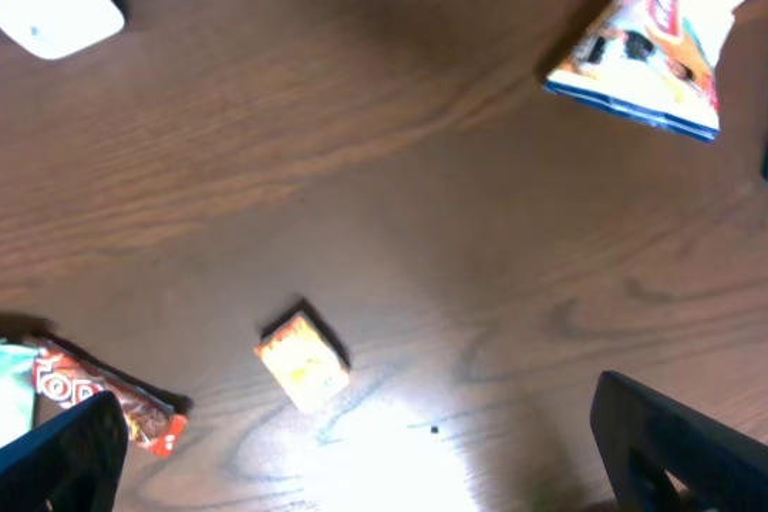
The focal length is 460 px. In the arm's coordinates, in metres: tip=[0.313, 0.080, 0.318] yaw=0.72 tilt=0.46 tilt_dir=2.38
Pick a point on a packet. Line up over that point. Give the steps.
Packet: at (636, 71)
Going straight down, the gripper lands at: (363, 301)
Gap right in the picture: about 0.220 m
Gap up in the picture: about 0.192 m
Picture right, in the arm's axes = (cos(yaw), sin(yaw)) = (cos(0.72), sin(0.72)) = (0.752, 0.659)
Picture up, in the arm's axes = (-sin(yaw), cos(yaw)) = (-0.659, 0.752)
Move = gap right * picture right + gap up * picture up = 0.220 * (0.752, 0.659) + 0.192 * (-0.659, 0.752) = (0.039, 0.289) m
New position = tip + move = (0.313, 0.080) + (0.039, 0.289) = (0.352, 0.369) m
Length of the move = sqrt(0.039^2 + 0.289^2) = 0.292 m
Lined up to begin with (within 0.02 m)? 0.292 >= 0.02, so no
